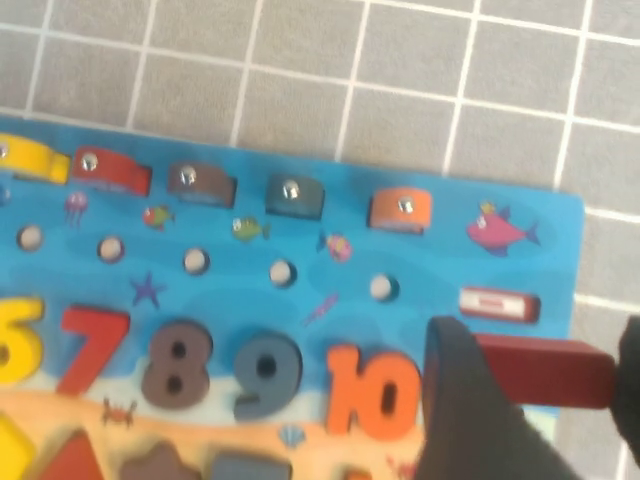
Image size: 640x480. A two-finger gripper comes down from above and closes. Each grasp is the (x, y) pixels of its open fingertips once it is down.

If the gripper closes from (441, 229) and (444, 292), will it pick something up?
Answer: No

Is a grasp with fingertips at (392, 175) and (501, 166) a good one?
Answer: No

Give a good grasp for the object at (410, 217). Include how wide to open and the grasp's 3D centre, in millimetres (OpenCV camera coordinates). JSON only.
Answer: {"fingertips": [[394, 257], [397, 178]], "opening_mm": 34, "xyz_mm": [36, -13, 260]}

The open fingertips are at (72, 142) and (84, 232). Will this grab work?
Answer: No

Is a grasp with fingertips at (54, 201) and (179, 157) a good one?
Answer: No

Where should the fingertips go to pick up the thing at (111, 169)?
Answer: [[88, 215], [144, 138]]

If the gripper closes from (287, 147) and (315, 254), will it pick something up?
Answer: Yes

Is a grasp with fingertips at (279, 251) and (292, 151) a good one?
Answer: Yes

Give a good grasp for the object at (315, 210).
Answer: [[289, 242], [303, 163]]

